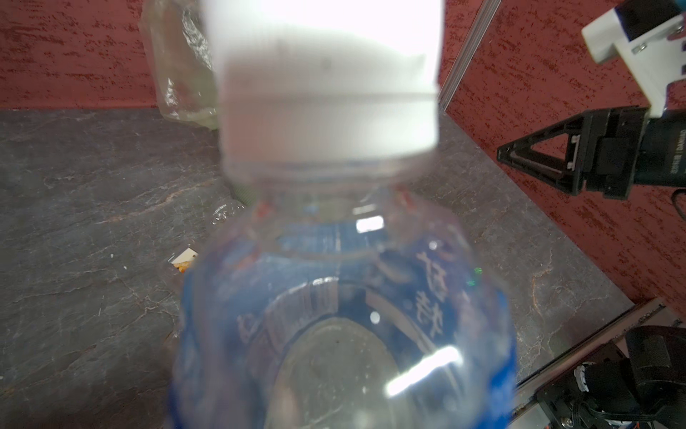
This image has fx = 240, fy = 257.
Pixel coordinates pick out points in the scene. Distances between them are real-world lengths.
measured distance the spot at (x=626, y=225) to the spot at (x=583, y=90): 29.3 centimeters.
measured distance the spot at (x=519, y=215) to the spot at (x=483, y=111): 37.1 centimeters.
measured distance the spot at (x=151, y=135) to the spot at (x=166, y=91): 34.2 centimeters.
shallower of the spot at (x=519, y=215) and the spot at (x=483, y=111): The spot at (x=519, y=215).
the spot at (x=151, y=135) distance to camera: 50.4 centimeters.
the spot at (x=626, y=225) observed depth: 52.1 centimeters.
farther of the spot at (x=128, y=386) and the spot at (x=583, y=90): The spot at (x=583, y=90).
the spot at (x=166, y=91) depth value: 24.3 centimeters.
